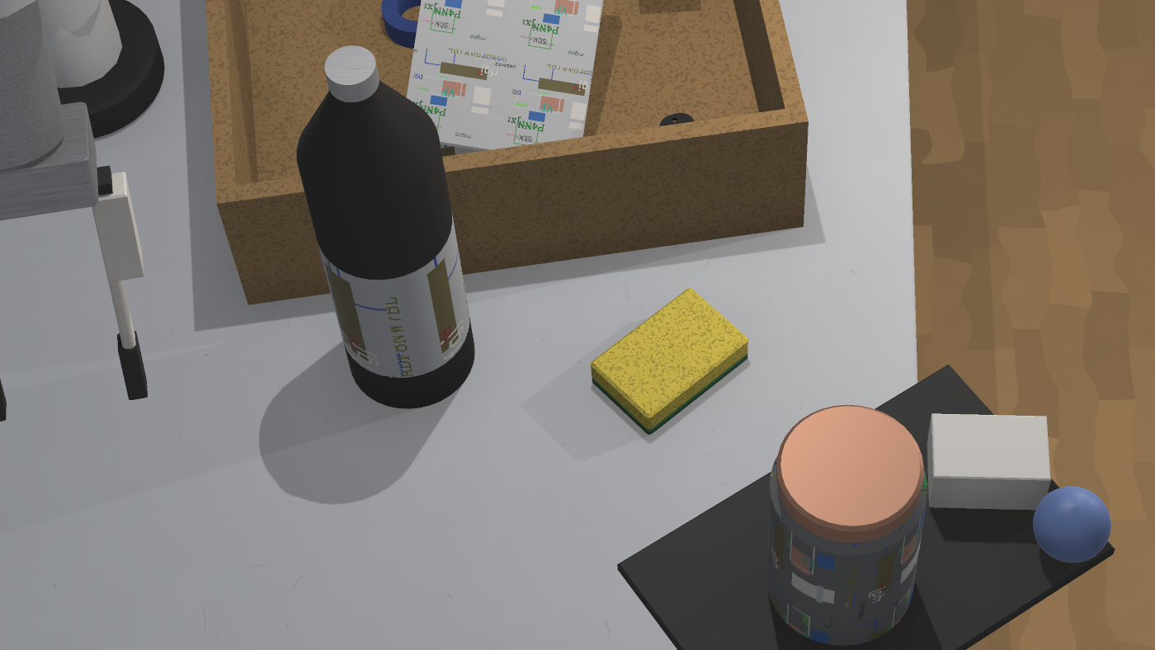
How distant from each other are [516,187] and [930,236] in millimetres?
1144

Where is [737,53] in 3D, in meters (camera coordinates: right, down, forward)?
(0.121, -0.205, 1.707)

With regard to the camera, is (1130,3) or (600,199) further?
(1130,3)

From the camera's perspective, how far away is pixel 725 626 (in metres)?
1.177

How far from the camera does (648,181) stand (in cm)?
154.9

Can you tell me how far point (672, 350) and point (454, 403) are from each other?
155 mm

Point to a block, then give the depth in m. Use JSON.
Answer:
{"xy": [987, 461], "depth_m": 1.185}

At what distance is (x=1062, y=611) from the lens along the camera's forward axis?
7.605 feet

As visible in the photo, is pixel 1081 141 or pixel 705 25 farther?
pixel 1081 141

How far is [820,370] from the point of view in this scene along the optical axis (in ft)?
5.083

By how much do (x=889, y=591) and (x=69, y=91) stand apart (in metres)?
0.829

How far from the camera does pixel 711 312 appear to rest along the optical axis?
155.1cm

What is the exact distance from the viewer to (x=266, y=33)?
5.722 feet

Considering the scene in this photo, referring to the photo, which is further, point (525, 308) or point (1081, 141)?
point (1081, 141)

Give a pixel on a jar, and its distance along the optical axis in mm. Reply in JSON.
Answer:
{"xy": [845, 525], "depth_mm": 1065}

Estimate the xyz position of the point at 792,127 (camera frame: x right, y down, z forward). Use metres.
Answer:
(0.145, -0.133, 1.521)

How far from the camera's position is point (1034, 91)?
2.698 meters

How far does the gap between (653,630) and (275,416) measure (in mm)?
307

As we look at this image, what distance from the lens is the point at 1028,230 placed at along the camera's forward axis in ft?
8.482
